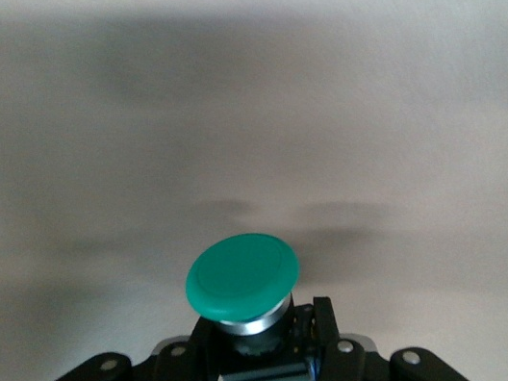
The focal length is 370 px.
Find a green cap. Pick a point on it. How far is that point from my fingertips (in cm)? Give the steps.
Where the fingertips would meet: pixel (269, 317), depth ≈ 16.4 cm
Green cap: pixel (245, 273), depth ≈ 12.5 cm
Forward = object depth − fingertip depth = 12.5 − 16.4 = -3.9 cm
Right of the fingertips ≈ -0.5 cm
Down from the fingertips ≈ -2.9 cm
Distance = √(forward² + right² + down²) = √((-3.9)² + (-0.5)² + (-2.9)²) = 4.9 cm
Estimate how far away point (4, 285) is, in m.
0.210
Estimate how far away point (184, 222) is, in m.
0.187
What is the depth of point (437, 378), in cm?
9.8
